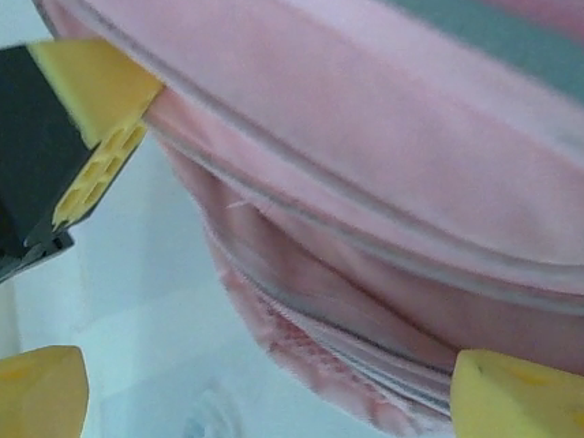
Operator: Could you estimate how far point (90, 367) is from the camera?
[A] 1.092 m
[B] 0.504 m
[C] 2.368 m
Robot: B
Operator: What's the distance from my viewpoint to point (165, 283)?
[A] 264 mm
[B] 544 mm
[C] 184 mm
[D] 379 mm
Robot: D
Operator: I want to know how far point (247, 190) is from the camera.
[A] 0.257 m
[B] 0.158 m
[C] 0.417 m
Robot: B
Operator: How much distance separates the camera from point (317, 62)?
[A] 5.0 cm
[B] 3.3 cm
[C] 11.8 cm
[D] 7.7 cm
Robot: C
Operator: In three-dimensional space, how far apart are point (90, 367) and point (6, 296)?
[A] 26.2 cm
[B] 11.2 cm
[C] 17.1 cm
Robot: A
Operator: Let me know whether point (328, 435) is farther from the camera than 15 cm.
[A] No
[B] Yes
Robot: B
